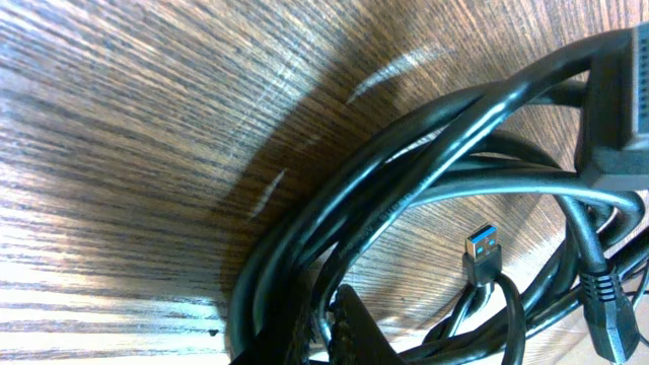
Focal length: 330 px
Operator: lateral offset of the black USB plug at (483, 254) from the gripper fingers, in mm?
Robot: Right: 69mm
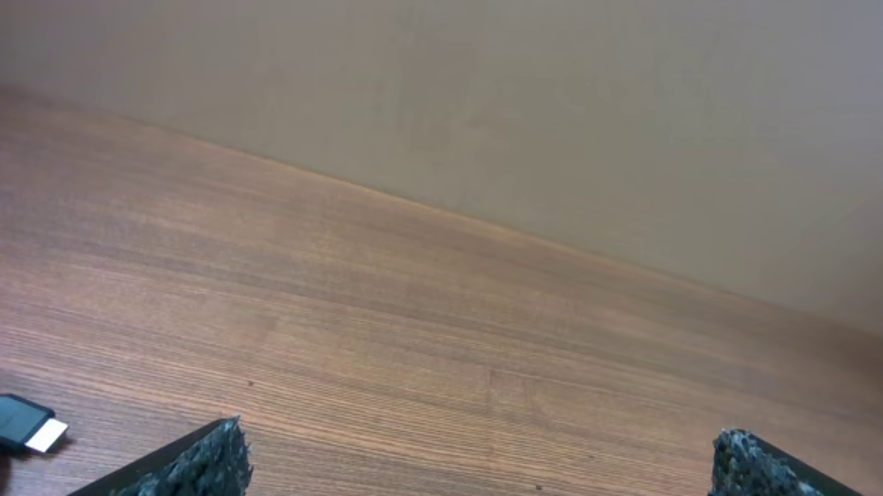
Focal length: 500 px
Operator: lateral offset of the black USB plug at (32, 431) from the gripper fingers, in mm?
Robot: Left: 216mm
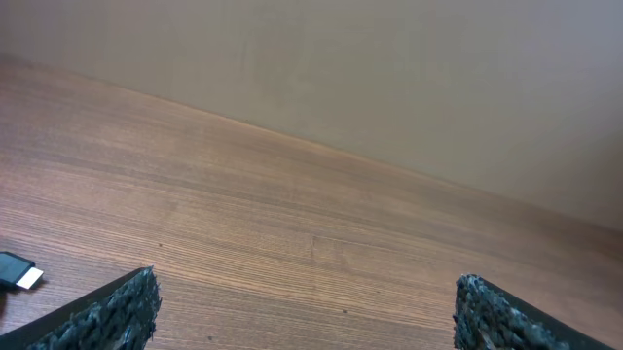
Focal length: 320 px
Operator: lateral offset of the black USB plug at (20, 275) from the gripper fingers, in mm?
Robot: Left: 216mm
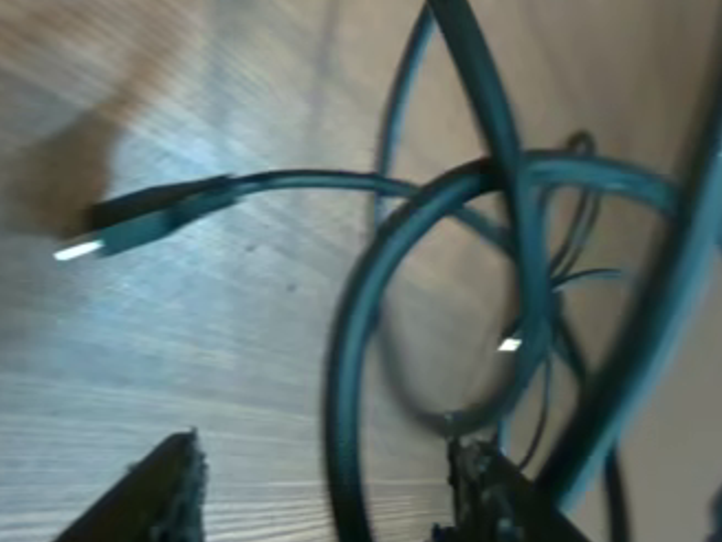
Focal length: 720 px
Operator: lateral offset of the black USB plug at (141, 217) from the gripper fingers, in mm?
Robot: Left: 62mm
